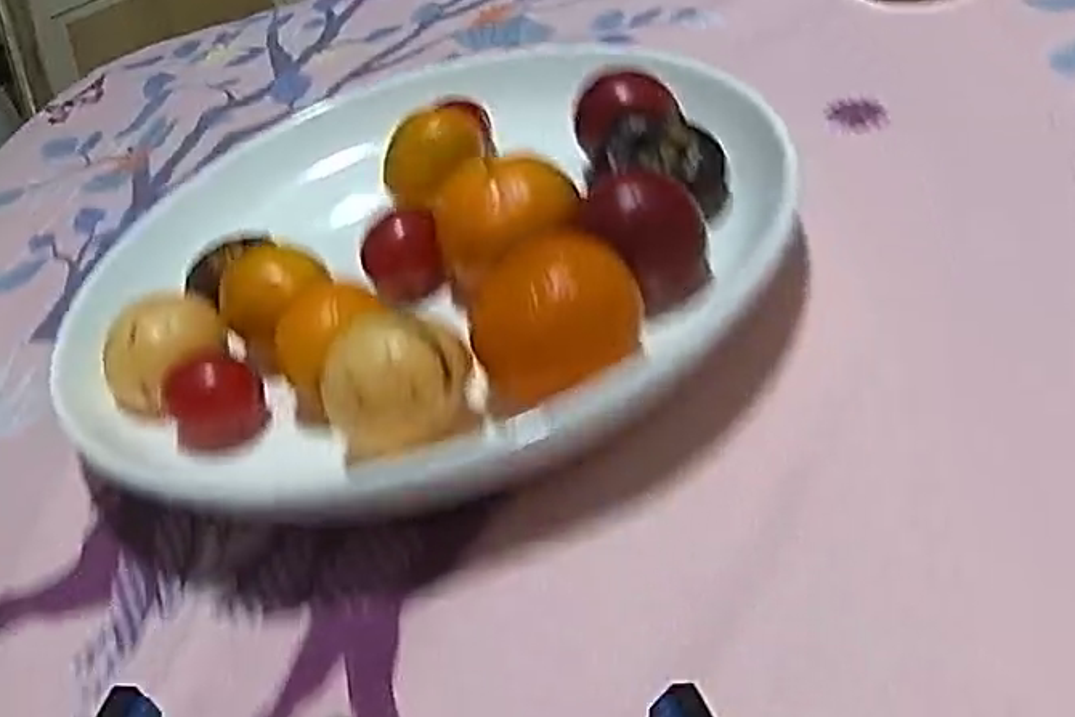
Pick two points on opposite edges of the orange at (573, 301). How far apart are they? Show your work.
Real span ≈ 4.5 cm
Edges: (473, 349), (631, 274)
Apparent span = √((631 - 473)² + (349 - 274)²) = 175 px
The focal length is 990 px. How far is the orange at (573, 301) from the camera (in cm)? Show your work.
Distance from the camera = focal length · real span / apparent span = 990 · 4.5 / 175 = 25.5 cm
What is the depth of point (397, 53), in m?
0.54
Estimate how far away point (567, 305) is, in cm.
24.0
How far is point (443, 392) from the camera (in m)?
0.24
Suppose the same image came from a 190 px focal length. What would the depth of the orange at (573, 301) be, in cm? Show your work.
Distance from the camera = focal length · real span / apparent span = 190 · 4.5 / 175 = 4.9 cm
